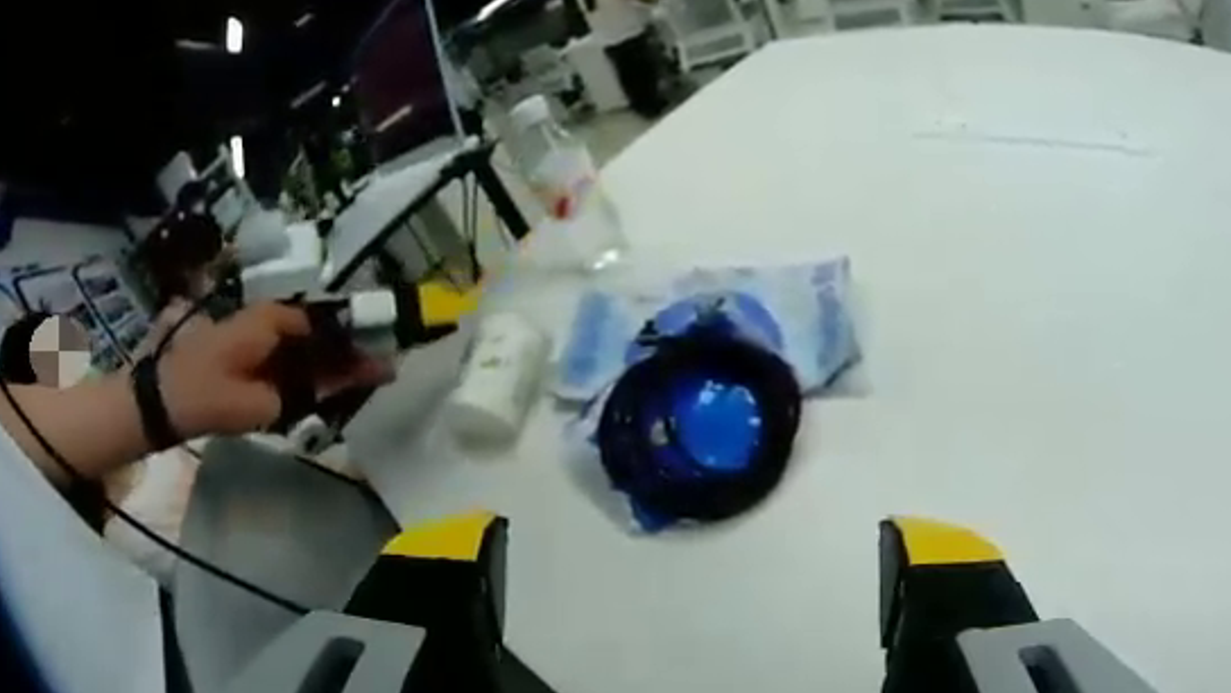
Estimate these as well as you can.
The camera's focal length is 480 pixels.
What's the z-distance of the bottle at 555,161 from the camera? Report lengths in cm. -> approx. 41.1 centimetres
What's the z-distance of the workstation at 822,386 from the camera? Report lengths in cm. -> approx. 27.3 centimetres
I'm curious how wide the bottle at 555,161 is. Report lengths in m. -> approx. 0.056 metres
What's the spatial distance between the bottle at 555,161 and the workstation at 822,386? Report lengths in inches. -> approx. 11.7 inches
